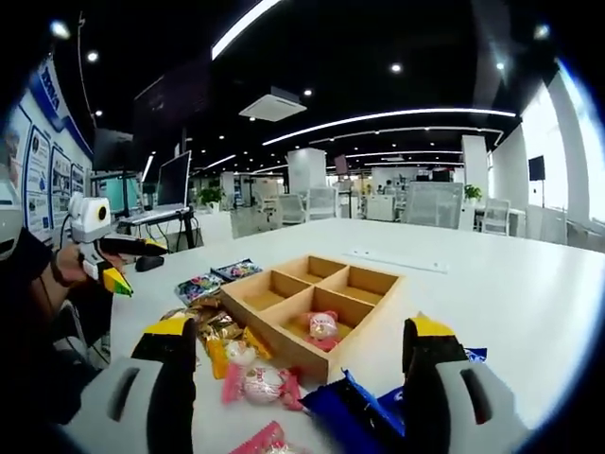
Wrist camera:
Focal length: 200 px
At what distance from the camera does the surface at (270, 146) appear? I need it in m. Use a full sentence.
Measured from the camera, the surface at (270, 146) is 5.34 m away.
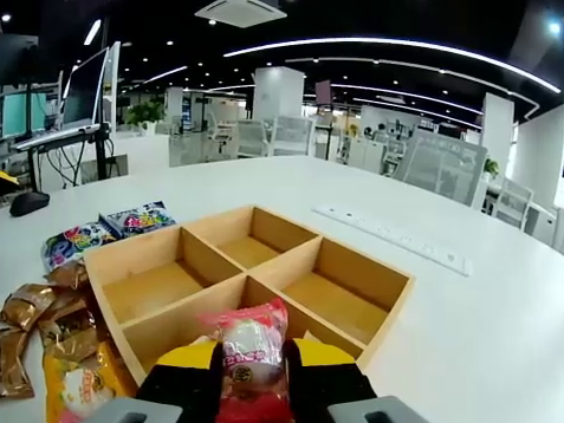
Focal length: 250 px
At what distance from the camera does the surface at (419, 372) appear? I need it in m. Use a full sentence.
Measured from the camera, the surface at (419, 372) is 0.14 m away.
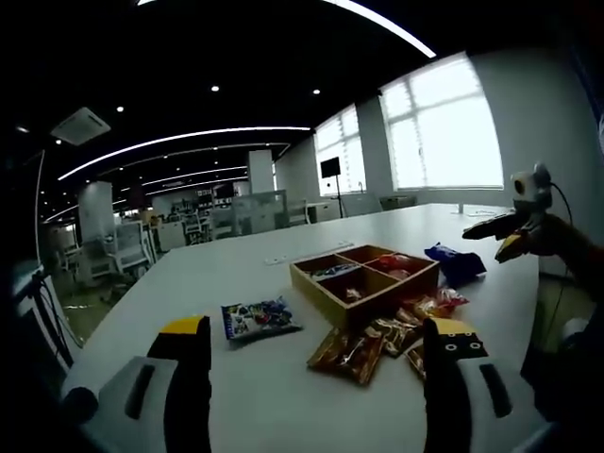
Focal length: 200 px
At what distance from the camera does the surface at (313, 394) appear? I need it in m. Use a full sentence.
Measured from the camera, the surface at (313, 394) is 0.14 m away.
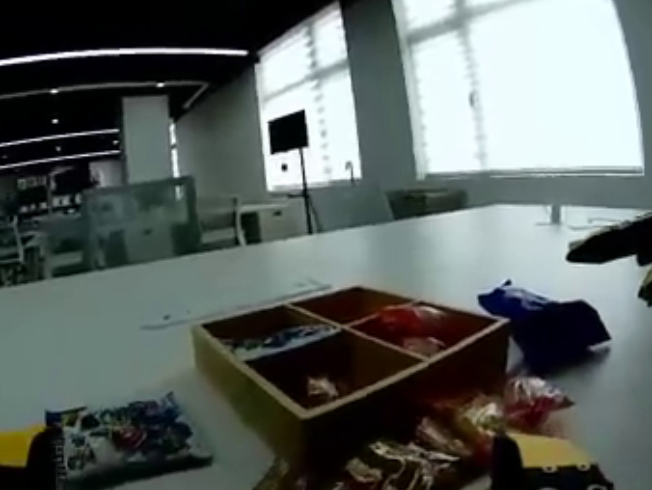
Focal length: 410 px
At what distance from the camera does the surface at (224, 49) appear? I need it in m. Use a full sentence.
Measured from the camera, the surface at (224, 49) is 4.10 m away.
